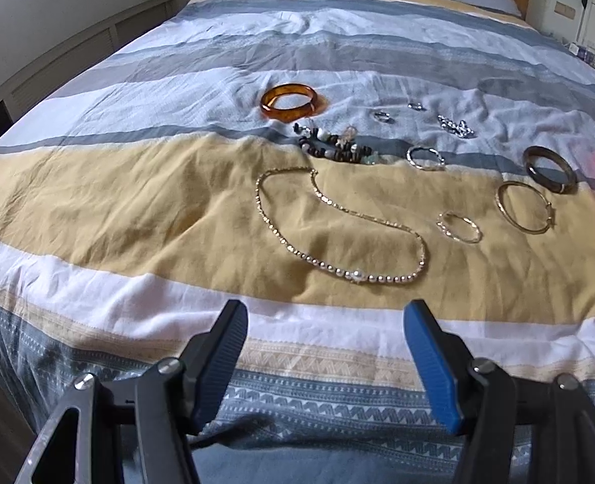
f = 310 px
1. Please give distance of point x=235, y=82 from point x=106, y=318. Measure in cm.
36.4
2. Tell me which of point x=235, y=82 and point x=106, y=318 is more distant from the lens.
point x=235, y=82
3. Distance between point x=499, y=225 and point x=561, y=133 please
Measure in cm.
26.5
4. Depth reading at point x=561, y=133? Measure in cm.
31.0
